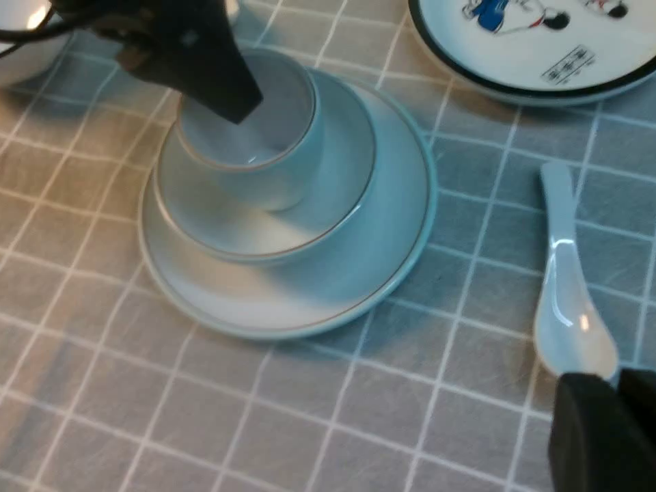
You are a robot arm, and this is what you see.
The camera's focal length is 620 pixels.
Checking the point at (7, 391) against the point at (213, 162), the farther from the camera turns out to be the point at (7, 391).
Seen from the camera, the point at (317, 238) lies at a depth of 32.9 cm.
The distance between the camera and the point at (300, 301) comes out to 35.1 cm.
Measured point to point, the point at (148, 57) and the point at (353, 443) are 21.3 cm apart.
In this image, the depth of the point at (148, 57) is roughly 27.6 cm.
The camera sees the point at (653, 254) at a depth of 34.1 cm.
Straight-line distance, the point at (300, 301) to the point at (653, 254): 20.3 cm.
